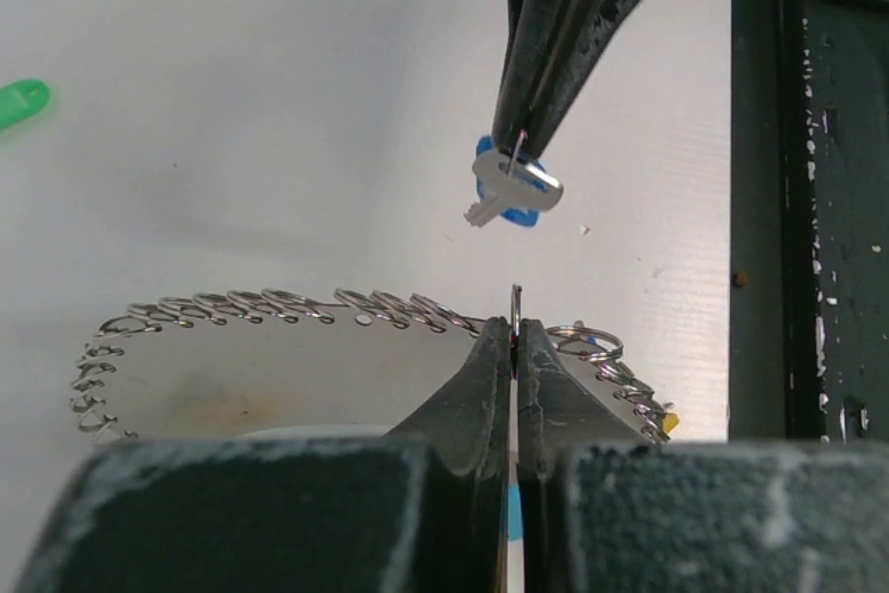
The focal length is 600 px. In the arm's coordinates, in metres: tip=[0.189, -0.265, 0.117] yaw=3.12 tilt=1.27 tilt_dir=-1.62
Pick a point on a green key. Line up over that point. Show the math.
Green key: pixel (16, 101)
Spot straight below the gripper: (501, 401)
Gap right in the picture ~ -0.224 m
Gap up in the picture ~ 0.132 m
Picture right, in the arm's axes = (cos(yaw), sin(yaw)) = (cos(3.12), sin(3.12)) = (-1.000, 0.022)
Picture up, in the arm's axes = (-sin(yaw), cos(yaw)) = (-0.022, -1.000)
Move = gap right * picture right + gap up * picture up = -0.224 * (-1.000, 0.022) + 0.132 * (-0.022, -1.000) = (0.221, -0.137) m
Goal = tip + move = (0.189, -0.265) + (0.221, -0.137) = (0.410, -0.402) m
Length of the move = sqrt(0.221**2 + (-0.137)**2) = 0.260 m
Lined up to begin with (within 0.02 m)? 0.260 >= 0.02, so no
